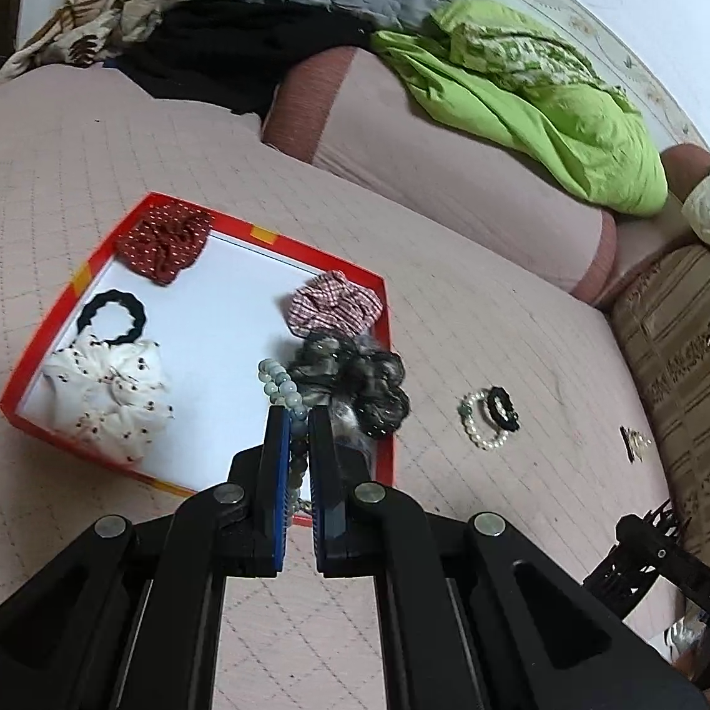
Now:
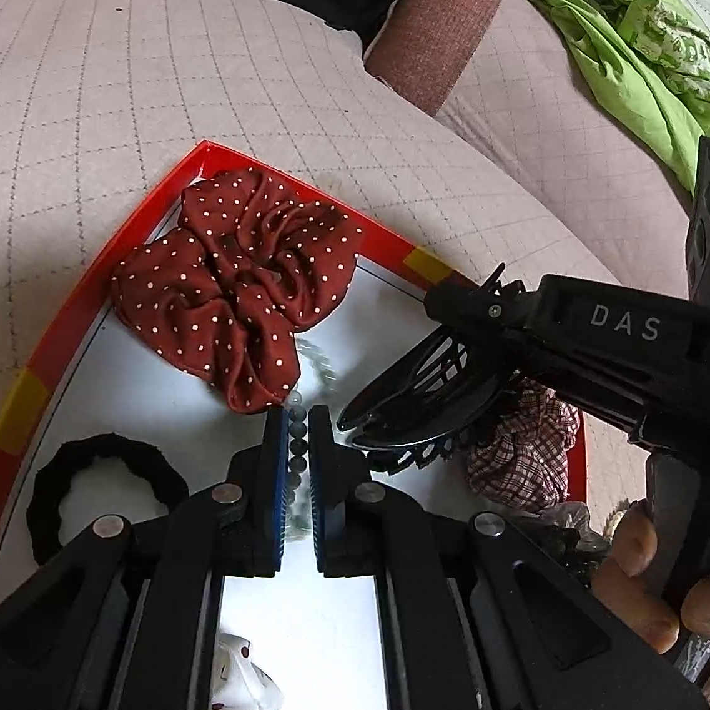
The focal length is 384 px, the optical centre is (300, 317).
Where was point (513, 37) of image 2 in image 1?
[359, 90]
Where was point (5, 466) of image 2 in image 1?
[72, 297]
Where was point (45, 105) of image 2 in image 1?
[70, 181]
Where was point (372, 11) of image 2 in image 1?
[264, 95]
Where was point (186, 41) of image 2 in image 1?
[140, 140]
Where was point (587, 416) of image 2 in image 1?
[425, 324]
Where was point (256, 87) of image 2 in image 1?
[182, 164]
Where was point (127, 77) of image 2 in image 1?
[110, 165]
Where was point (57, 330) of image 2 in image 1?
[97, 253]
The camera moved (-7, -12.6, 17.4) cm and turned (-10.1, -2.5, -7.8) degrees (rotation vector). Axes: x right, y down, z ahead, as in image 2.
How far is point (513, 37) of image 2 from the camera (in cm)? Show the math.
Match in image 1: (359, 90)
Lens distortion: too large to triangulate
Depth by eye ≈ 30.4 cm
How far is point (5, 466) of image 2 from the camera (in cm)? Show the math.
Match in image 1: (72, 297)
Lens distortion: too large to triangulate
Depth by eye ≈ 8.1 cm
